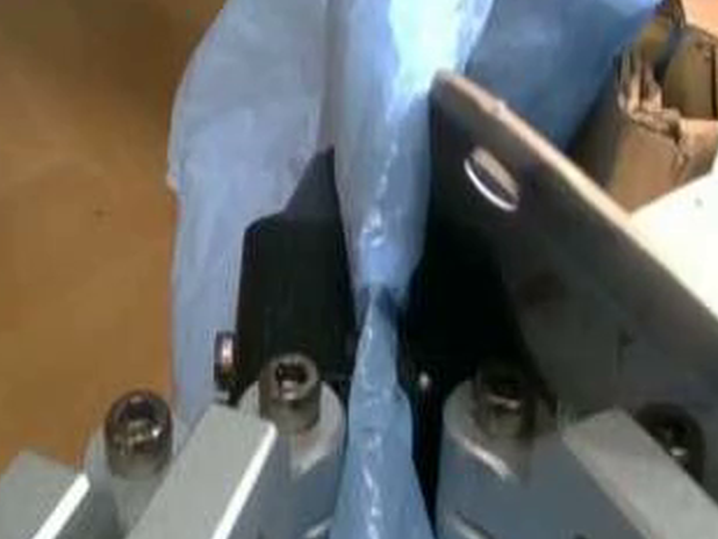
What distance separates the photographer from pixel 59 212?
3.066 feet

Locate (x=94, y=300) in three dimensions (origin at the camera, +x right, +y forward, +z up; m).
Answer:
(-0.330, 0.910, -0.029)

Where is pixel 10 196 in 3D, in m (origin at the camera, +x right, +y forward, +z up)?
(-0.441, 0.909, 0.069)

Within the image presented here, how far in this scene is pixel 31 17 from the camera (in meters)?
1.03

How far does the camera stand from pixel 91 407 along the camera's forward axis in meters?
0.85

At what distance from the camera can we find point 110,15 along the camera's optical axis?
1.11 meters

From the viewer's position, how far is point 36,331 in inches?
33.82

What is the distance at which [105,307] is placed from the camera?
91.3 cm

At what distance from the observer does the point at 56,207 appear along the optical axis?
934mm

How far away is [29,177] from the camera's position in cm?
93.1

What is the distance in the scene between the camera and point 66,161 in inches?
38.15
